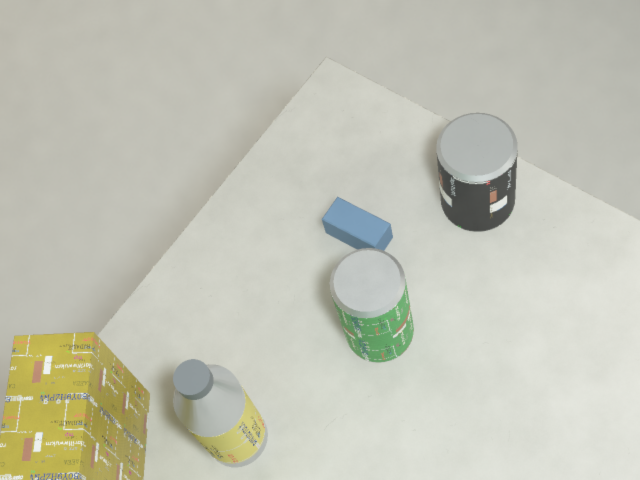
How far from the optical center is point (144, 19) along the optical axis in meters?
2.295

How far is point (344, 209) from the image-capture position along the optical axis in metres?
1.050

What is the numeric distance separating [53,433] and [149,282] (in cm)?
26.4

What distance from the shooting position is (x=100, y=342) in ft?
2.940

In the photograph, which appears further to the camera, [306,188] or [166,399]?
[306,188]

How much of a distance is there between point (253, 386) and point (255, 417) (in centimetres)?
7.9

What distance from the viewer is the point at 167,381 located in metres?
1.032

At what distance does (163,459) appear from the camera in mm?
998

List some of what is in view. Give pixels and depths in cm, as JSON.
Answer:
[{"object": "can", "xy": [373, 304], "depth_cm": 90.5}, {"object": "block", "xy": [356, 226], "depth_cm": 104.0}]

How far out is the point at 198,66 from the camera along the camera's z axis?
221.8cm

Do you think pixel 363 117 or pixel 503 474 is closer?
pixel 503 474

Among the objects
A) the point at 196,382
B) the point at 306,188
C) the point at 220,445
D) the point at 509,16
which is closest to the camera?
the point at 196,382

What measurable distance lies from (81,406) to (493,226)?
436mm

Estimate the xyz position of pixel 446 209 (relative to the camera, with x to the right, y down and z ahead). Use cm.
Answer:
(12.5, -3.0, 104.6)

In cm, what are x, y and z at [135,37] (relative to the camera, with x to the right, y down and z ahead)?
(-39.6, -43.4, 227.6)

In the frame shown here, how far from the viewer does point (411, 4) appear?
2211 millimetres

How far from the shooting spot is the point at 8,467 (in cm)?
83.9

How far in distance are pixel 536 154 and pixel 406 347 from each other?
3.592ft
